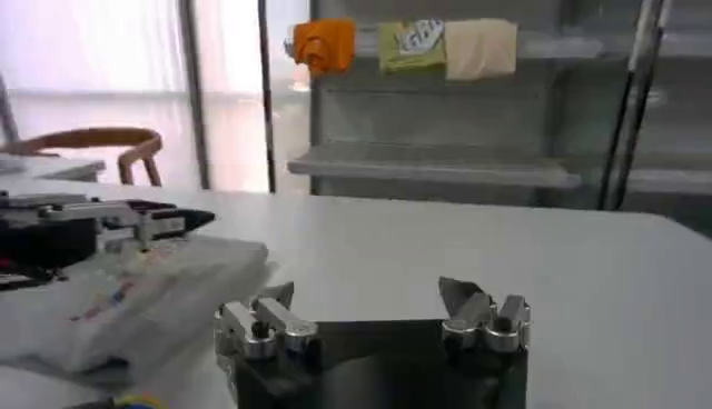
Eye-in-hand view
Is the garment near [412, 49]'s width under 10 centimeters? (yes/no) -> no
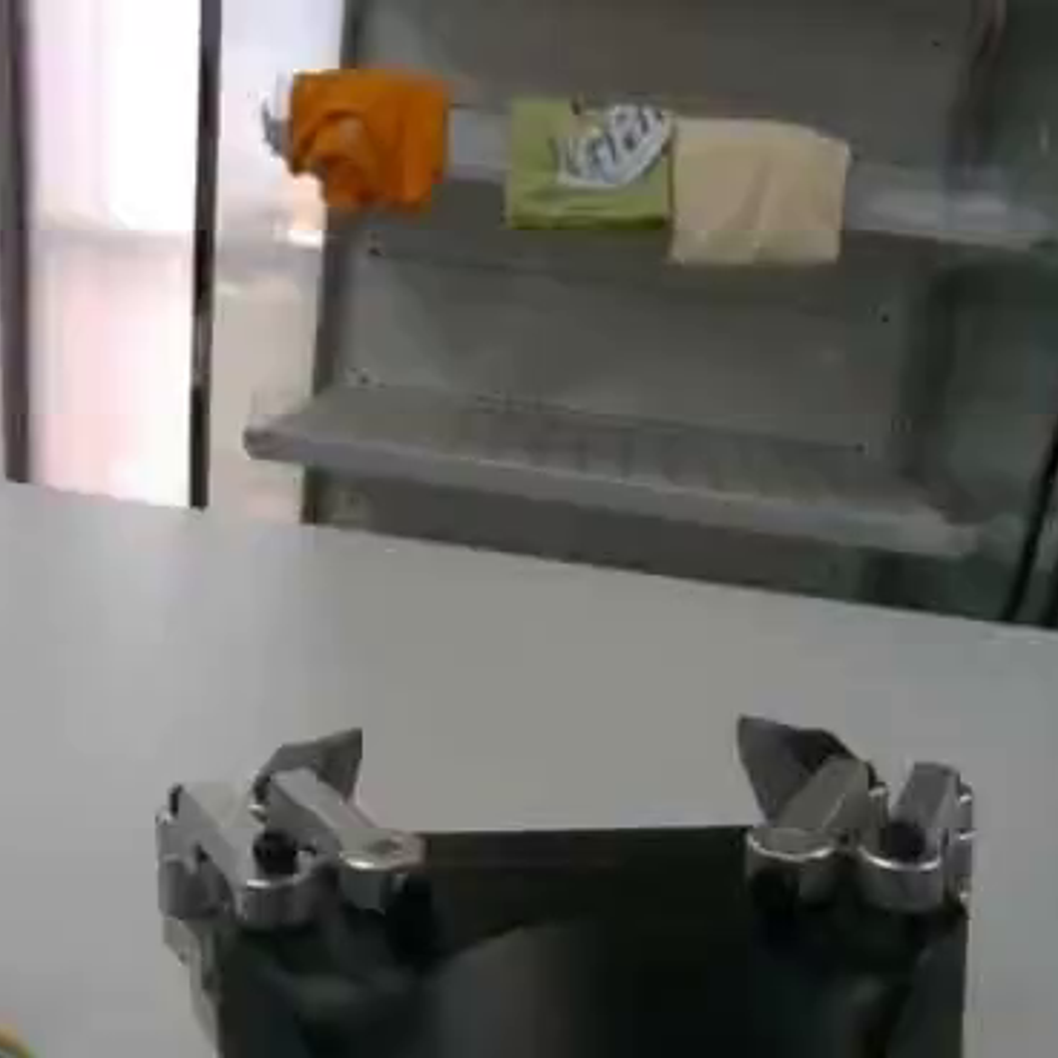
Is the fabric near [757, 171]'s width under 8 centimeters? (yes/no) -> no
